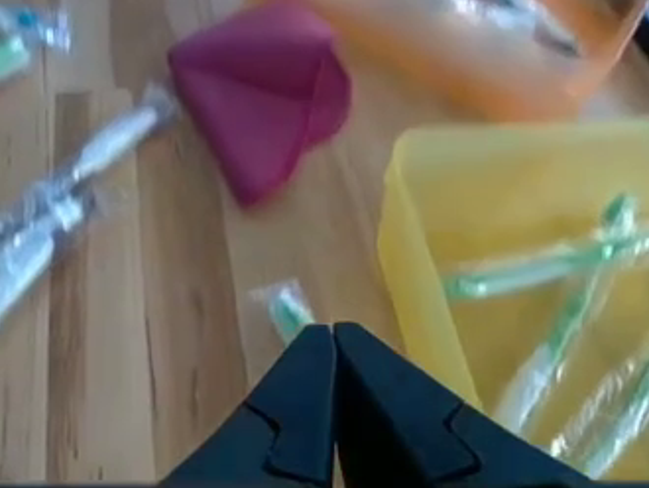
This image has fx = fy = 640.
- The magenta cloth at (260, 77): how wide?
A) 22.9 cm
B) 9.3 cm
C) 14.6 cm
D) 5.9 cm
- B
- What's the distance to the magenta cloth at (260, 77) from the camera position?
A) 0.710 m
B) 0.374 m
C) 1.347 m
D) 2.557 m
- B
